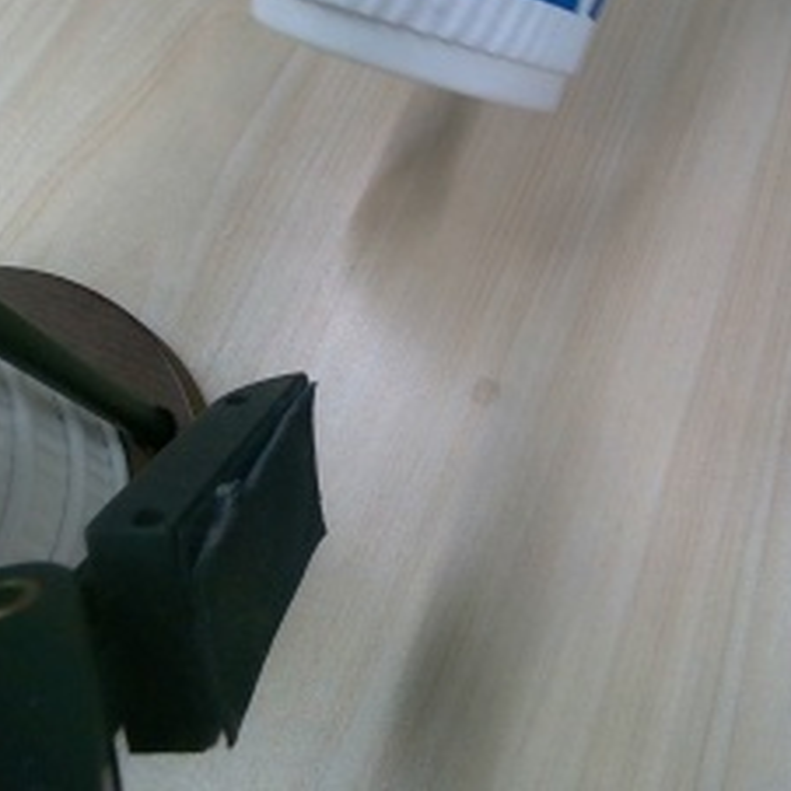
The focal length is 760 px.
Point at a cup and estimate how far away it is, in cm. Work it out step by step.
Position in the image: (467, 19)
Edges: (278, 31), (593, 31)
Apparent span = 593 − 278 = 315 px
Physical span ≈ 5.2 cm
Distance = focal length × physical span ÷ apparent span = 760 × 5.2 ÷ 315 = 12.5 cm
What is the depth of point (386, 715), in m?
0.147
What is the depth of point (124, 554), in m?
0.064
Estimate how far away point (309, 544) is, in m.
0.097
